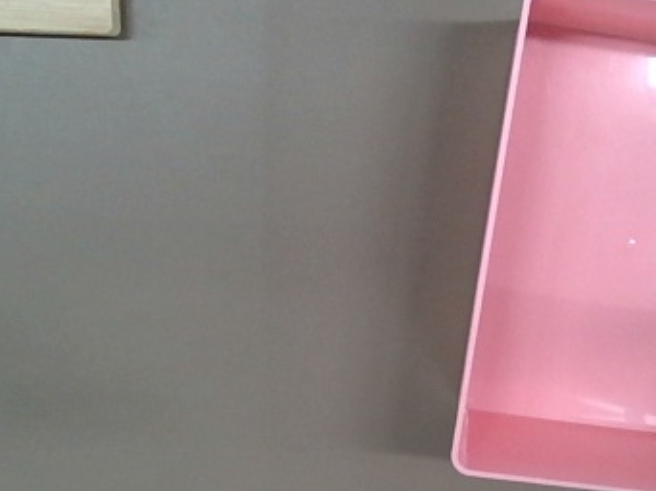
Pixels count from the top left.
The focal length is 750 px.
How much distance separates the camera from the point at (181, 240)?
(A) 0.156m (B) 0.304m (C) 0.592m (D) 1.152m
C
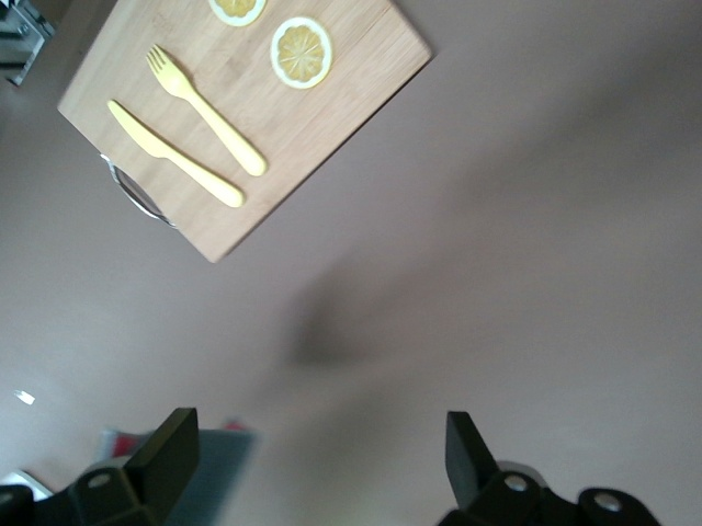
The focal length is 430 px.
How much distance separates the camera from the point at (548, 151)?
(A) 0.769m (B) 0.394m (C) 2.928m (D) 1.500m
B
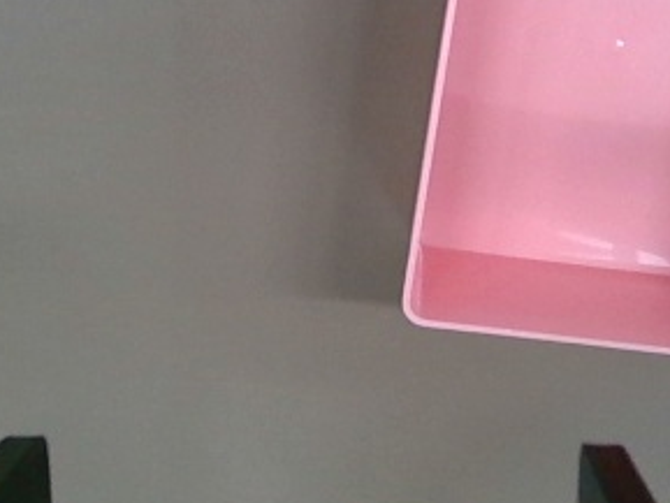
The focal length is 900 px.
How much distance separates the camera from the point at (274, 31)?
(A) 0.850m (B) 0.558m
B
